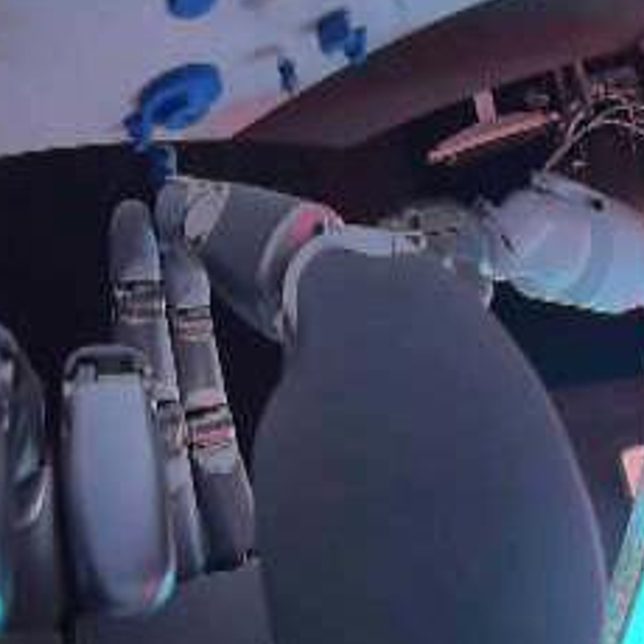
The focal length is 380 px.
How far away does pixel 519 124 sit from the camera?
1.404 metres

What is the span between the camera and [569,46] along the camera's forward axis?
447 mm

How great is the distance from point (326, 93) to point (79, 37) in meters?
0.291

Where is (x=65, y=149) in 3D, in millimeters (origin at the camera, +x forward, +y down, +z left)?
(232, -110, 192)

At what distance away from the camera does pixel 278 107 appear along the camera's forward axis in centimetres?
37.1

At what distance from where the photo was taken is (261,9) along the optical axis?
18.8 centimetres

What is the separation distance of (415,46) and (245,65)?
18.1 cm

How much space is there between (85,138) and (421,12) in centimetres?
26.5

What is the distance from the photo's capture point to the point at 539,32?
1.192 ft

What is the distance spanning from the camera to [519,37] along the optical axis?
0.370 meters

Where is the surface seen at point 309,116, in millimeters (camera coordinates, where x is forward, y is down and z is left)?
(441, -204, 11)

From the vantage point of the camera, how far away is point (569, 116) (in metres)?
1.176

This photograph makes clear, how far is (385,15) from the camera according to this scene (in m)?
0.240

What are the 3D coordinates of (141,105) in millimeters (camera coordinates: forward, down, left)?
(222, -122, 120)

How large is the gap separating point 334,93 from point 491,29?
17.8cm

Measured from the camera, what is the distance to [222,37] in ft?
0.657
